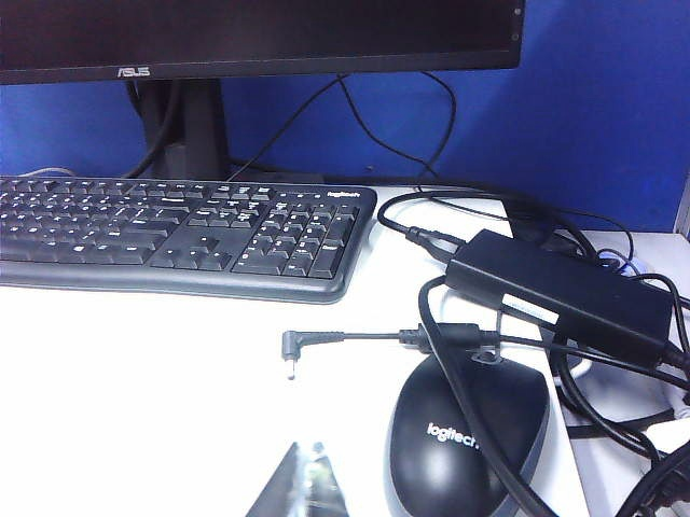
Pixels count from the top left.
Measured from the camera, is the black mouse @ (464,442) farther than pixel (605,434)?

no

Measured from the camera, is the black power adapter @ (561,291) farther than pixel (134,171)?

no

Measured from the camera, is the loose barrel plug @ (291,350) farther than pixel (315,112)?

no

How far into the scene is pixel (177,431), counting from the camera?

25 cm

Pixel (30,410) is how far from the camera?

26 cm

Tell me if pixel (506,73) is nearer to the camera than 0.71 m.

yes

